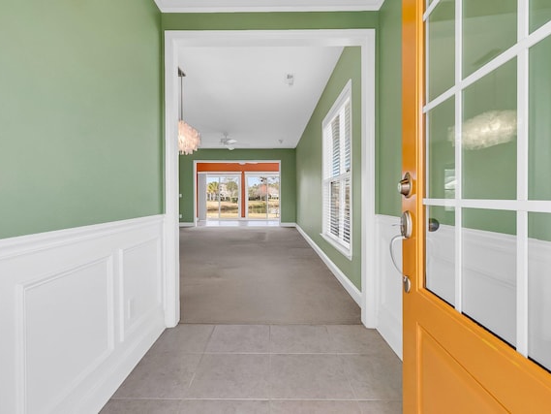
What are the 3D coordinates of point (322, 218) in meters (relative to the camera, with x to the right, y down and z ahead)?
(0.84, 0.21, 5.43)

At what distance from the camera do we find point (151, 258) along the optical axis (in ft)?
7.06

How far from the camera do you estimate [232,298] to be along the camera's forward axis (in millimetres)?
3137

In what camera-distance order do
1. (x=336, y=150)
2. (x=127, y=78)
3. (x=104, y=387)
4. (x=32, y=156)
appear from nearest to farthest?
(x=32, y=156) → (x=104, y=387) → (x=127, y=78) → (x=336, y=150)

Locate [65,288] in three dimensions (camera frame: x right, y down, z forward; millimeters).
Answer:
(-888, 343, 1245)

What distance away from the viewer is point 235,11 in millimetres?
2379

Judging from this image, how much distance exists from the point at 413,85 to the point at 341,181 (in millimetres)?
3162

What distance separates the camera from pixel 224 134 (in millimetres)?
8229

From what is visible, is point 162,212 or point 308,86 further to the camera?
point 308,86

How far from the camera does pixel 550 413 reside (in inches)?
22.7

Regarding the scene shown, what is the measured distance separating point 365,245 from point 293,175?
8.56 m

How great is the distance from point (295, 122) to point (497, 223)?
21.7 ft

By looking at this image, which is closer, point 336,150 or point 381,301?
point 381,301

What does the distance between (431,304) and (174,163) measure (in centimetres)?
207

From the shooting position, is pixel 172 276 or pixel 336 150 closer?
pixel 172 276

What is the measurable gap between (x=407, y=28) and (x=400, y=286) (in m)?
1.54

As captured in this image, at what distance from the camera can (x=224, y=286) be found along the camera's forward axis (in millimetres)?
3540

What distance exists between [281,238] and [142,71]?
242 inches

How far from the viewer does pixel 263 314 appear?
2697 millimetres

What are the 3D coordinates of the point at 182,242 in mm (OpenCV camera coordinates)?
(-2173, 835, 6972)

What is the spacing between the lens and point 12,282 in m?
0.98

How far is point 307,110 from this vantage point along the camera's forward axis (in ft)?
19.9

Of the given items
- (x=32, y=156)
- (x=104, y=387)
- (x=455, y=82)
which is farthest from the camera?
(x=104, y=387)
